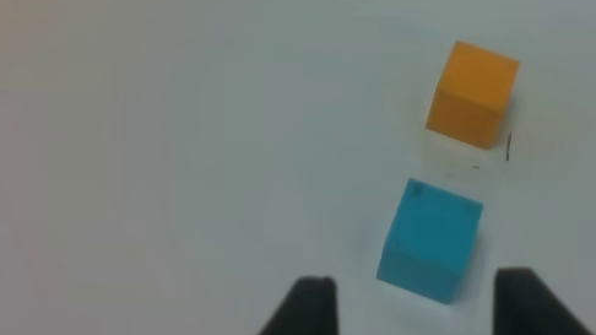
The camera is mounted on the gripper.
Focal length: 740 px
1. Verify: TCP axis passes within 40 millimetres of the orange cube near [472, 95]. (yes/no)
no
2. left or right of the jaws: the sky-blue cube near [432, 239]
Relative to the end effector, the sky-blue cube near [432, 239] falls on the right.
